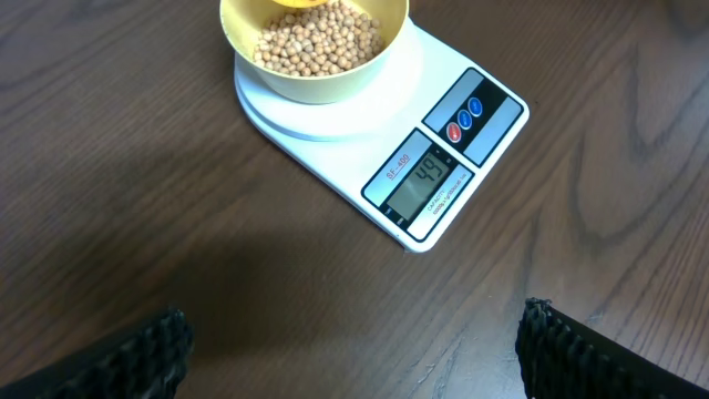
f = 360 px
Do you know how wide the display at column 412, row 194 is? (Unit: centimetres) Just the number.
2
